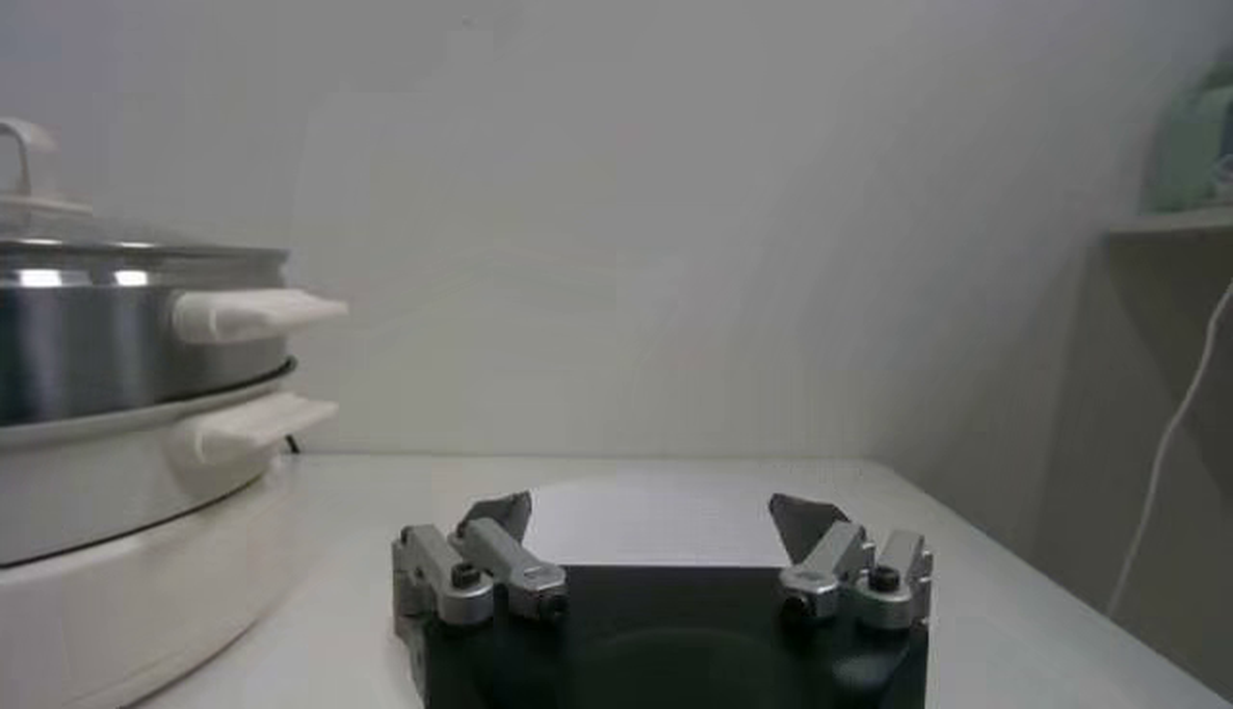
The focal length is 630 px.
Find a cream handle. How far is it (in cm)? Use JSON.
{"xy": [216, 316], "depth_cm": 29.2}
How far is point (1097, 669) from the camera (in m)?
0.357
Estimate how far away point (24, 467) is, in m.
0.251
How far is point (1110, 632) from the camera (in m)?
0.394
